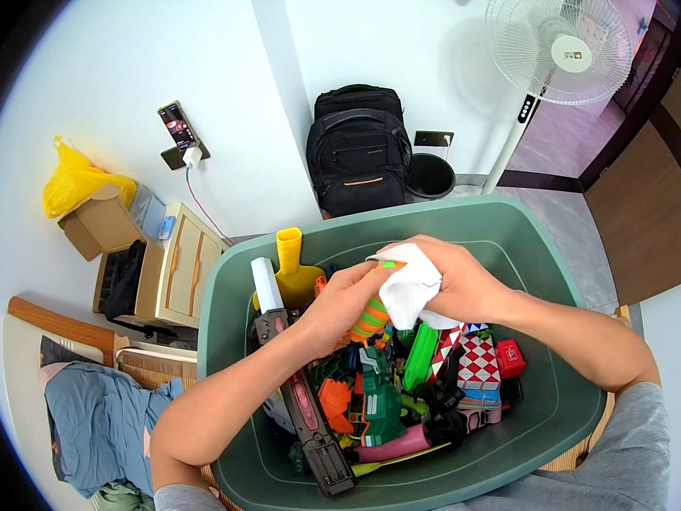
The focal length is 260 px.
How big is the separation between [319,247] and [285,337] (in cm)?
20.3

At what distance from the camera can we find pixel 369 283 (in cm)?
23.4

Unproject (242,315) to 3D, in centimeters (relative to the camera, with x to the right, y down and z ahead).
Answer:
(-16.7, 9.8, 41.4)

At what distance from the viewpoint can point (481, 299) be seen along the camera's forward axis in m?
0.22

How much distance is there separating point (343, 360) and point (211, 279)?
0.738 feet

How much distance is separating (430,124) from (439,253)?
82.2 cm

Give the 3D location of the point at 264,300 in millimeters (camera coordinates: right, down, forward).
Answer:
(-106, 61, 349)

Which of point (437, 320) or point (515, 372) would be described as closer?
point (437, 320)

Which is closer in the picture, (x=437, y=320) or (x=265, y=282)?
(x=437, y=320)

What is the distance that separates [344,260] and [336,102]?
23.20 inches

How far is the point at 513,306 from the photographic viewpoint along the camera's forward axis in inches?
8.54

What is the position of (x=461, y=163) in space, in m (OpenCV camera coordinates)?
(0.506, -0.399, 0.985)

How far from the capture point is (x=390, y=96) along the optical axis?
727mm

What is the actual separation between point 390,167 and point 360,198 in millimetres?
148

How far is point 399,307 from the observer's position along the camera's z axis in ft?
0.72

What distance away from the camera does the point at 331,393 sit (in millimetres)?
305

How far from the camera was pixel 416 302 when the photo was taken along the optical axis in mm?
225

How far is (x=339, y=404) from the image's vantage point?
30.4 centimetres

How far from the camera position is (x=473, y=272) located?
0.23 m

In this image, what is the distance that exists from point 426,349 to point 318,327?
27.1 centimetres
